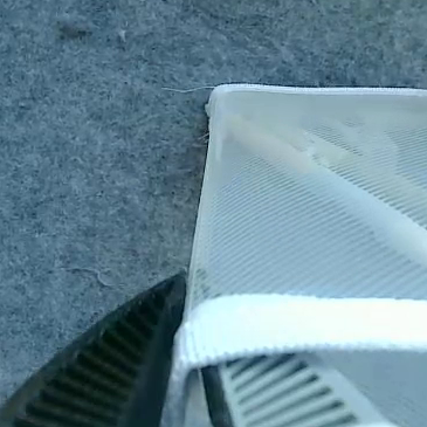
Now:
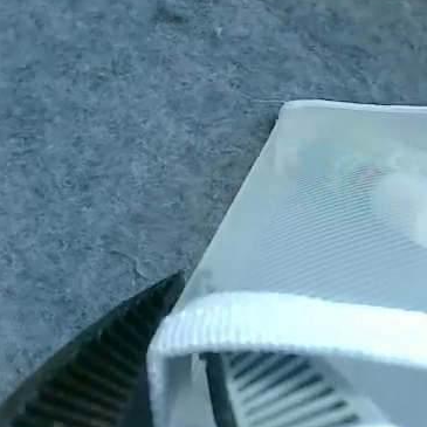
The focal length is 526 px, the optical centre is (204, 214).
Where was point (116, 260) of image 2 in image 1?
[78, 276]
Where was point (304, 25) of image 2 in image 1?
[203, 7]
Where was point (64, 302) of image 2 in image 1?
[40, 328]
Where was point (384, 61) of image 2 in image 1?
[287, 22]
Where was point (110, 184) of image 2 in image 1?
[56, 206]
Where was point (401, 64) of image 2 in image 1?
[304, 21]
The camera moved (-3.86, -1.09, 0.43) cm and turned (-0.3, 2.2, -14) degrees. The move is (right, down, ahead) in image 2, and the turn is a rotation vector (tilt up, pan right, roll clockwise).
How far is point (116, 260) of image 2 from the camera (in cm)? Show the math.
In image 1: (78, 276)
Lens distortion: small
Without the rotation = (78, 276) rotated by (0.3, -2.2, 14) degrees = (46, 239)
Shift in x = 46 - 116 = -70 px
Pixels from centre = 46 - 204 = -158 px
Depth = (focal length · move right - pixels from centre · move ahead) / shift = (526 · (-3.86) - (-158) · 0.43) / (-70) = (-2030.36 - (-67.94)) / (-70) = -1962.42 / (-70) = 28.0 cm
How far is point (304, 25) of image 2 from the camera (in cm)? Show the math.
In image 1: (203, 7)
Lens distortion: small
Without the rotation = (203, 7) rotated by (0.3, -2.2, 14) degrees = (233, 8)
Shift in x = 233 - 304 = -71 px
Pixels from centre = 233 - 204 = 29 px
Depth = (focal length · move right - pixels from centre · move ahead) / shift = (526 · (-3.86) - 29 · 0.43) / (-71) = (-2030.36 - 12.47) / (-71) = -2042.83 / (-71) = 28.8 cm
